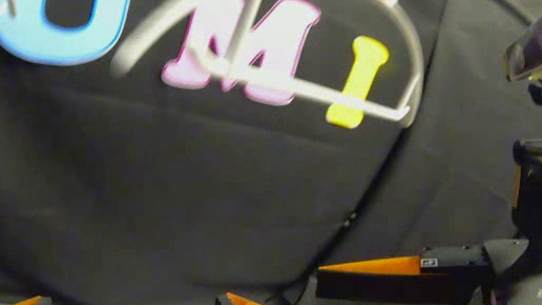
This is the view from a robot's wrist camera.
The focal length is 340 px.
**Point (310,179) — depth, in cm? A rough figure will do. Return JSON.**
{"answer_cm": 93}

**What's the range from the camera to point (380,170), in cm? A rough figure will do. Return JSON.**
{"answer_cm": 107}

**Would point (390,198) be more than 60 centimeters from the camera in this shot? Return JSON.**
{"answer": true}

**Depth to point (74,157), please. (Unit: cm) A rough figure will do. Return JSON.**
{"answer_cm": 62}

